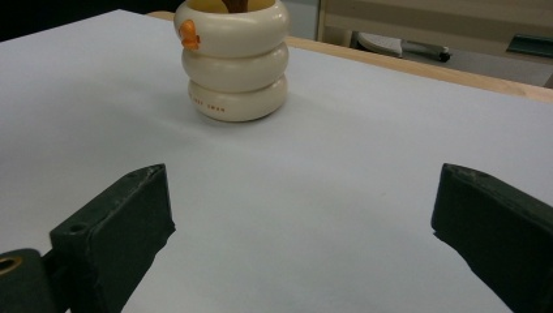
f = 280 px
Query: In three-dimensional space, how far apart are the surface at (548, 134) and the cup near (235, 64)?
(A) 30 centimeters (B) 52 centimeters
Result: (A)
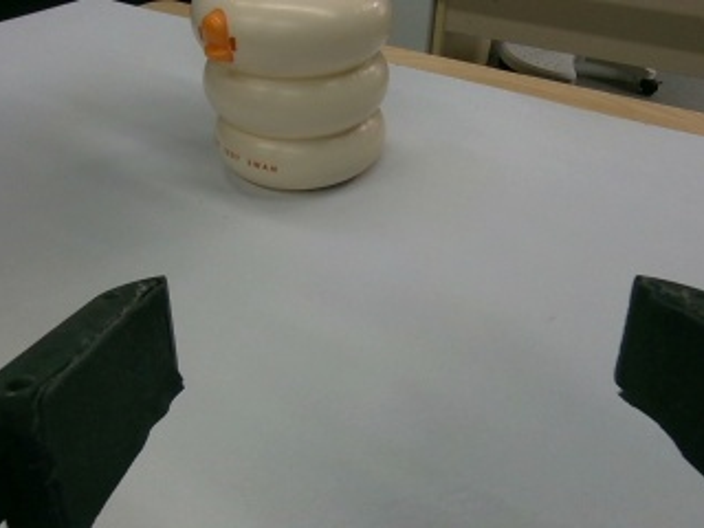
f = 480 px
Query: In three-dimensional space, how far apart are the surface at (685, 97) and the holder near (295, 100)?
(A) 207 centimeters (B) 117 centimeters (C) 66 centimeters
Result: (A)
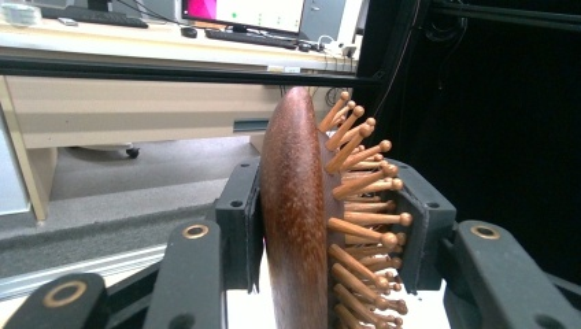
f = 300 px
Query: In three-dimensional space, how far apart are the surface at (452, 172) and the brush near (295, 221)?
(A) 139 centimeters (B) 240 centimeters
Result: (A)
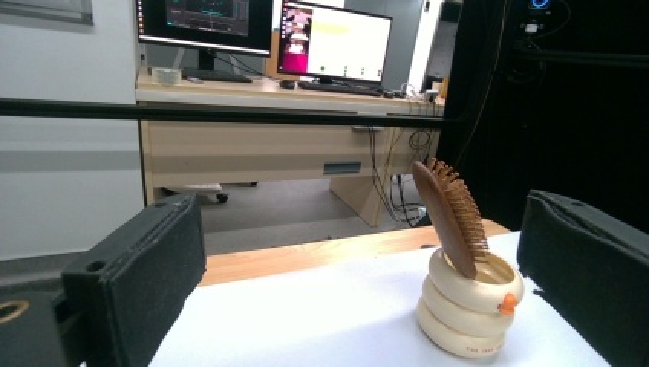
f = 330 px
Query: In three-dimensional space, how far apart are the black frame bar near (230, 113) and the cup near (469, 309)?
(A) 178 centimeters (B) 91 centimeters
Result: (B)
